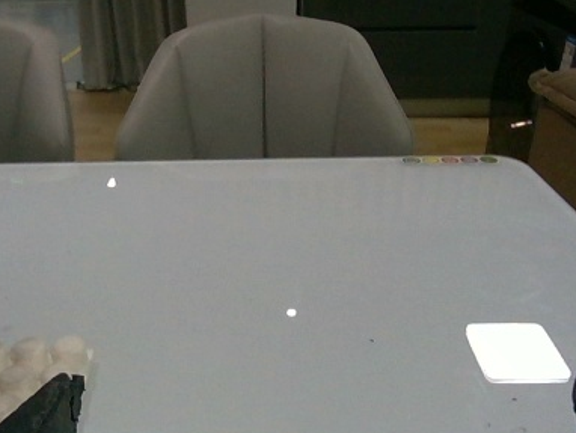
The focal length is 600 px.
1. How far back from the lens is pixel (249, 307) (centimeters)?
~56.8 cm
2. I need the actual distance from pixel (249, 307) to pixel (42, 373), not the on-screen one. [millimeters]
~203 mm
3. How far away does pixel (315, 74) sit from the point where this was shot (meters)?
~0.996 m
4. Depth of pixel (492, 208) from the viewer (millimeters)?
~766 mm
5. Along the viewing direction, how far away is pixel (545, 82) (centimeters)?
~163.2 cm
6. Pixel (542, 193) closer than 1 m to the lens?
Yes
